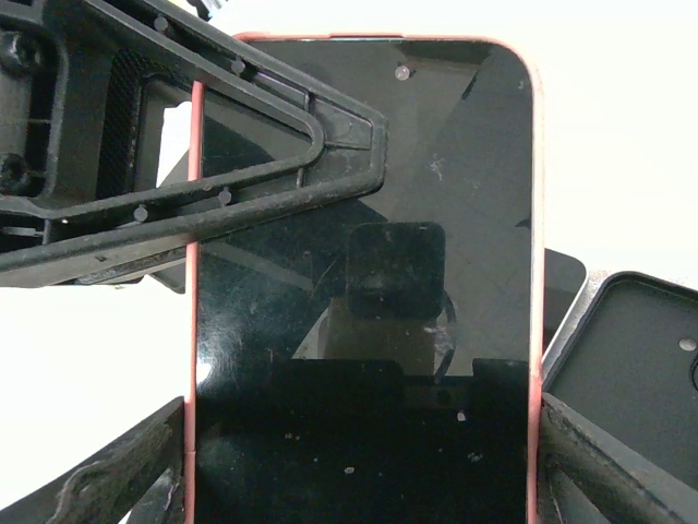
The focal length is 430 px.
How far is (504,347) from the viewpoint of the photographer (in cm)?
8.4

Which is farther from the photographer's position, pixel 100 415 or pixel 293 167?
pixel 100 415

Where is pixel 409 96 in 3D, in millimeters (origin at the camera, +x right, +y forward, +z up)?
(11, 84, 33)

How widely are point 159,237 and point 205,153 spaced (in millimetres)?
21

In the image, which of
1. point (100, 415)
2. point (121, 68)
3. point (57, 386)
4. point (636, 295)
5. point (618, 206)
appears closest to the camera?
point (121, 68)

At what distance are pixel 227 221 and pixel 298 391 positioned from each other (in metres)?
0.036

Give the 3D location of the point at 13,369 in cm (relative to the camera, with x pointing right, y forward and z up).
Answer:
(-34.1, 42.4, -10.7)

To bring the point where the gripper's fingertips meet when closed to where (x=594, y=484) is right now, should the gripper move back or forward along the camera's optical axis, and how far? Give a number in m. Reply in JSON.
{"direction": "back", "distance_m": 0.028}

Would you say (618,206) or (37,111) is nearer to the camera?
(37,111)

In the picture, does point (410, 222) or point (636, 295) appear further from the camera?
point (636, 295)

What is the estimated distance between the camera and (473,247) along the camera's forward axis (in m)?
0.084

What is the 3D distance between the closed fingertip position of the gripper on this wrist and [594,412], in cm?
15.7

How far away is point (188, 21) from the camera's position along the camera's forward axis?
0.077m

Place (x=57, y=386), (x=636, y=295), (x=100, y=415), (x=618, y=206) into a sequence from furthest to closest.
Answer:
(x=57, y=386), (x=100, y=415), (x=618, y=206), (x=636, y=295)

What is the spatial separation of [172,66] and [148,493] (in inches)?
3.25

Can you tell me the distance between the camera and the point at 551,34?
34.2cm

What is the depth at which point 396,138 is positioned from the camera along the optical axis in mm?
84

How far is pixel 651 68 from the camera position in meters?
0.285

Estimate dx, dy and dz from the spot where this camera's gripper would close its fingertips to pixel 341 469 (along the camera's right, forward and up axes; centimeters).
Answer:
(-0.4, -1.0, -0.7)

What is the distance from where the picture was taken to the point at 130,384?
341mm

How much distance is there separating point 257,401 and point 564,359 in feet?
0.599

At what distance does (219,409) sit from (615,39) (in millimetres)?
370

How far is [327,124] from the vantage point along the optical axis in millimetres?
83

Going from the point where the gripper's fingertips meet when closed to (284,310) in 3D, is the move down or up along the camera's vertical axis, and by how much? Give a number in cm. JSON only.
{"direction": "up", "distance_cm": 2.5}

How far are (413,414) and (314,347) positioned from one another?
0.078 feet

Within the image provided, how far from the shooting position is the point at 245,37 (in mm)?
84

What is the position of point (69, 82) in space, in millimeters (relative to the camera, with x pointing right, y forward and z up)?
(-52, 77, 33)
